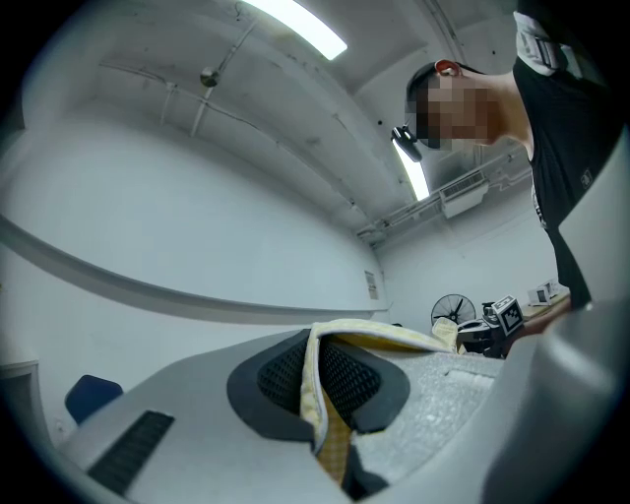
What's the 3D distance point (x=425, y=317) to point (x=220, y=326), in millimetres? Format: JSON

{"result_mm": 3272}

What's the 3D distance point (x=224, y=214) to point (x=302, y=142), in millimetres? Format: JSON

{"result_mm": 1374}

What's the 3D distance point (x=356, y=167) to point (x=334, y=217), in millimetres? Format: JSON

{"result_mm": 892}

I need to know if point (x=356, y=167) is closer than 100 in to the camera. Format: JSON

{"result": true}

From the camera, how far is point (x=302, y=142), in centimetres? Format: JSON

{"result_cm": 168.2}

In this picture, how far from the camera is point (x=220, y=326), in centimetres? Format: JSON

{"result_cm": 95.3}

